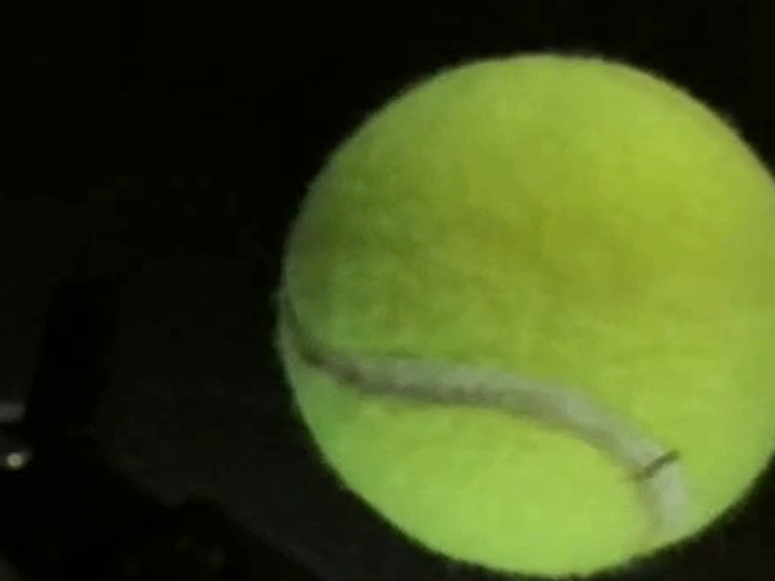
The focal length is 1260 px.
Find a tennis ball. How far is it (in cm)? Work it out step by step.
Position in the image: (549, 282)
Opposite edges: (383, 107), (709, 522)
Apparent span = √((709 − 383)² + (522 − 107)²) = 528 px
Actual span ≈ 6.3 cm
Depth = focal length × actual span / apparent span = 1260 × 6.3 / 528 = 15.0 cm
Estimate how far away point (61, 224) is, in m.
0.202
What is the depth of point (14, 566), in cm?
10.3
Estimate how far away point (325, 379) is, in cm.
15.9
